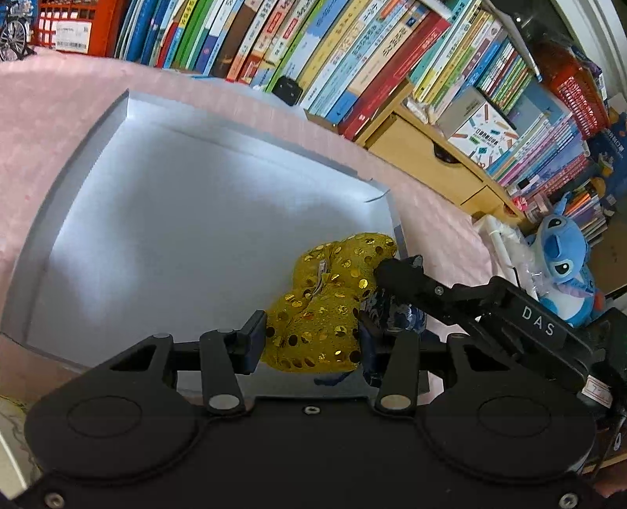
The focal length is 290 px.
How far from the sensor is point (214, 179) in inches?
9.39

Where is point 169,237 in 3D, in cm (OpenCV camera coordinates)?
(-10.2, -0.7, 19.4)

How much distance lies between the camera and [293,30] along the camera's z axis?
29.5cm

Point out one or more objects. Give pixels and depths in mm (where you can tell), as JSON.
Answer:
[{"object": "gold sequined pouch", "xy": [325, 309], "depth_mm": 139}, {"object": "grey tray", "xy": [129, 219], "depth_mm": 182}, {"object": "red basket", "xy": [78, 22]}, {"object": "pink cloth", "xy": [439, 203], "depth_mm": 464}]

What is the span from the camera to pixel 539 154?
430 mm

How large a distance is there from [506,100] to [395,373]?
0.539 meters

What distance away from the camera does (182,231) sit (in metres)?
0.202

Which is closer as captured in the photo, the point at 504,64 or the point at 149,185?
the point at 149,185

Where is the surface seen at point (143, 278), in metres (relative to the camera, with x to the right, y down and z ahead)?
(-0.111, 0.021, 0.170)

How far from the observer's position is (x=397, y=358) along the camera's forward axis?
0.079 m

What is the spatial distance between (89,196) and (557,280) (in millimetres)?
752

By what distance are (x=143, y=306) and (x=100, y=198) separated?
0.090m

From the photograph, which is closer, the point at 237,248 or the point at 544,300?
the point at 237,248

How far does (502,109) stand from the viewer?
40.2cm

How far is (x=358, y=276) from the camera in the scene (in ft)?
0.539

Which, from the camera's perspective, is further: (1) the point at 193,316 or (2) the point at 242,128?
(2) the point at 242,128

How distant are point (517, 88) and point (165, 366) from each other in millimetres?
587

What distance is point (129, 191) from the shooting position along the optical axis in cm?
19.0
